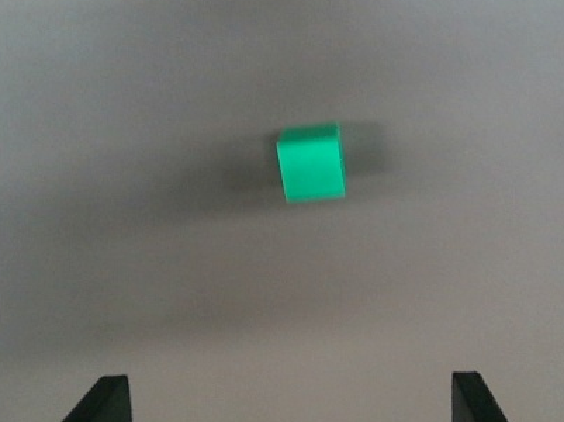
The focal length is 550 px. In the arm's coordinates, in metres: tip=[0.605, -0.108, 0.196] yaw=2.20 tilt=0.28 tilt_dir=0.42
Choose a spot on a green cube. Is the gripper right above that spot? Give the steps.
Green cube: pixel (311, 154)
Going straight down, the gripper lands at: (324, 174)
Error right in the picture ≈ -0.008 m
Error up in the picture ≈ 0.012 m
Picture right, in the arm's axes = (cos(yaw), sin(yaw)) = (cos(2.20), sin(2.20)) = (-0.589, 0.808)
Picture up, in the arm's axes = (-sin(yaw), cos(yaw)) = (-0.808, -0.589)
Move = error right × picture right + error up × picture up = -0.008 × (-0.589, 0.808) + 0.012 × (-0.808, -0.589) = (-0.005, -0.014) m
Goal = tip + move = (0.605, -0.108) + (-0.005, -0.014) = (0.600, -0.122) m
Length of the move = √((-0.005)² + (-0.014)²) = 0.015 m
Lined up (within 0.02 m)? 0.015 < 0.02, so yes
